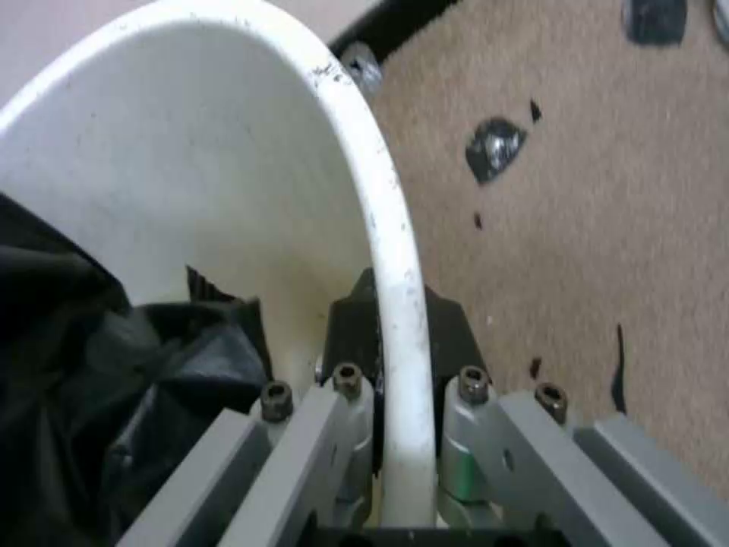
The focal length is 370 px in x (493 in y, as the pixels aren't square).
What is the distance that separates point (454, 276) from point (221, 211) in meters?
0.252

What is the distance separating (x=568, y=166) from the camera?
1.198ft

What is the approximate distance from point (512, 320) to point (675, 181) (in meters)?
0.170

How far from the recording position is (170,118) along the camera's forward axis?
0.173m

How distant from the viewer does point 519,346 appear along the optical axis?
1.125ft

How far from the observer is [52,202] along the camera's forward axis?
0.181 m

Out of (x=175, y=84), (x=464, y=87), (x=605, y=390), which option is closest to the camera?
(x=175, y=84)

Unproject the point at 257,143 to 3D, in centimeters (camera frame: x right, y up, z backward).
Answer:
(-5.0, 4.5, -16.9)

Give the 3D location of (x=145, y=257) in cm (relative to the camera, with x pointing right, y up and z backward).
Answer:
(-12.6, 0.7, -20.9)

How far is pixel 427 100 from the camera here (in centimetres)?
44.5

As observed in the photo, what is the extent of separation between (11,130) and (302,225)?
13.1cm

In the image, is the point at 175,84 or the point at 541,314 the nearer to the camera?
the point at 175,84

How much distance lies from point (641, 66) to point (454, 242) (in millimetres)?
224

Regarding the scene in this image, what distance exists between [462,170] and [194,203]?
0.295 metres

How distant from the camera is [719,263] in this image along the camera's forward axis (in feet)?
0.979

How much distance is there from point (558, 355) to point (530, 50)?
0.257m

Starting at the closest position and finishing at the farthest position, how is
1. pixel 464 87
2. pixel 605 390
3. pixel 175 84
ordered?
pixel 175 84
pixel 605 390
pixel 464 87

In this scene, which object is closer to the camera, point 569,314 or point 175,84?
point 175,84

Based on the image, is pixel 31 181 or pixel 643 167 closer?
pixel 31 181

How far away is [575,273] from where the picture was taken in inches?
13.37

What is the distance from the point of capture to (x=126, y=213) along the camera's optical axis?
0.197 metres

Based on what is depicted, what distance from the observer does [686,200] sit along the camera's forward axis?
0.318 metres

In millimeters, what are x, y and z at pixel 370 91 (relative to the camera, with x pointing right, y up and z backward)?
(7, 173, -465)
